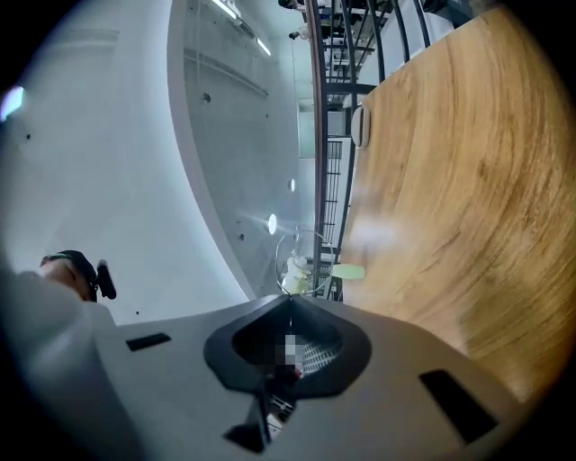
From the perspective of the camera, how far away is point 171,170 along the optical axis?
103.9cm

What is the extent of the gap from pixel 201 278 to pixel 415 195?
125.32 inches

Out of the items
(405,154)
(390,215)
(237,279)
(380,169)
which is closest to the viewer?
(405,154)

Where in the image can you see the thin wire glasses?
(301, 264)

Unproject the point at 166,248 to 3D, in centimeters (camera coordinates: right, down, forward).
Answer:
(-228.5, 32.0, 202.6)

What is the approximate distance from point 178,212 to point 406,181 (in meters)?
1.966

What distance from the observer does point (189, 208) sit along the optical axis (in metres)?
1.286

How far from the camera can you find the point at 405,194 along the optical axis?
23.7 cm

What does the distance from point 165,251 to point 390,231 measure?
3249 millimetres

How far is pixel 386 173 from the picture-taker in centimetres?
32.1

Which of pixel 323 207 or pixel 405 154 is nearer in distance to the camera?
pixel 405 154

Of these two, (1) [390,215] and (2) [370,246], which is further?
(2) [370,246]

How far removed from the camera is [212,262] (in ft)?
6.076

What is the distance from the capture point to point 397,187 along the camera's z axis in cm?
26.9

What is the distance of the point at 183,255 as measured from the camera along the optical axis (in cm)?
201.4

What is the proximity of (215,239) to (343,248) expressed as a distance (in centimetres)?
140.2

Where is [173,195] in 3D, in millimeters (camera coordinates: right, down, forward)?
(-1312, -395, 1238)

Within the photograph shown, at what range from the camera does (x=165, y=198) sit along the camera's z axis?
4.259 feet
